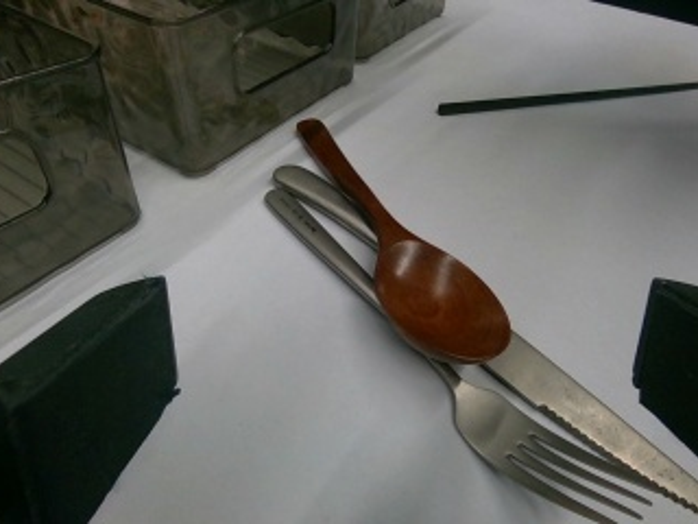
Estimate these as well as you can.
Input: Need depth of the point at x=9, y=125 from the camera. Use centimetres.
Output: Maybe 15.6cm.
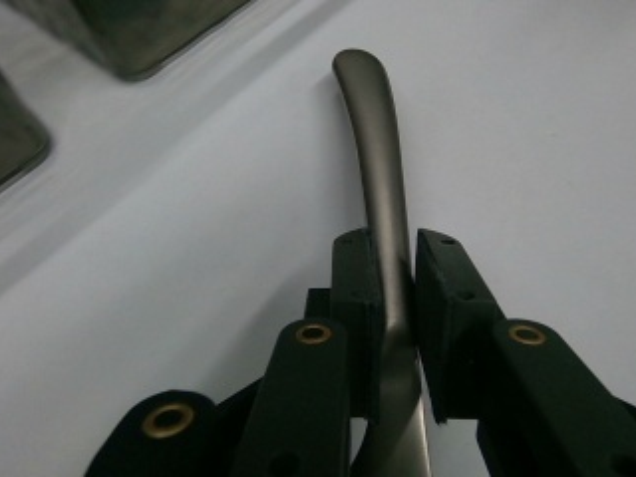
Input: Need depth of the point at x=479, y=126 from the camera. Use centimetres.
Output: Maybe 15.7cm.
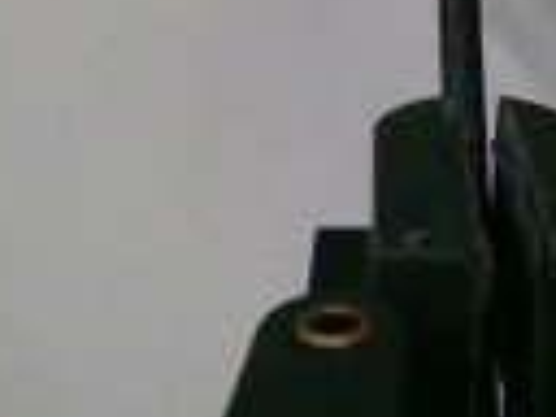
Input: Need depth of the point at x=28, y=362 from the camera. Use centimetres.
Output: Maybe 21.3cm.
